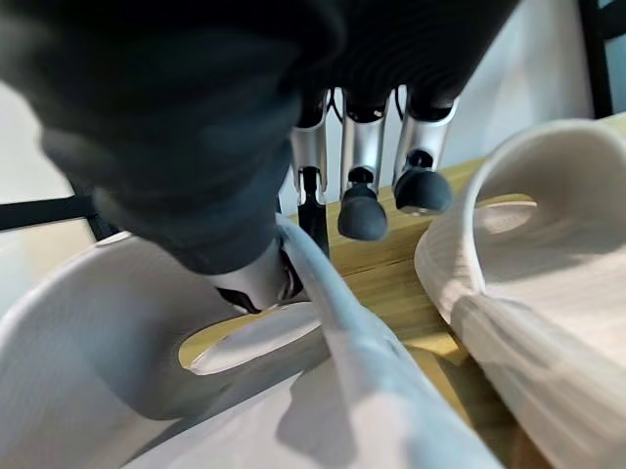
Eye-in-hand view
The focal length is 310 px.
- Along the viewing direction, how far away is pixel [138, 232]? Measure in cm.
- about 6.9 cm
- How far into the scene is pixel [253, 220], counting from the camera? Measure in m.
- about 0.070 m
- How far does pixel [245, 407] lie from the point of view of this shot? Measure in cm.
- about 13.6 cm
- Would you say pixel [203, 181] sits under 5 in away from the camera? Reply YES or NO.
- YES
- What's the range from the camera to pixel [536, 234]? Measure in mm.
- about 214 mm
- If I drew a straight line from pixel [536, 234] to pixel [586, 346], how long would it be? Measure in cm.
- about 12.0 cm
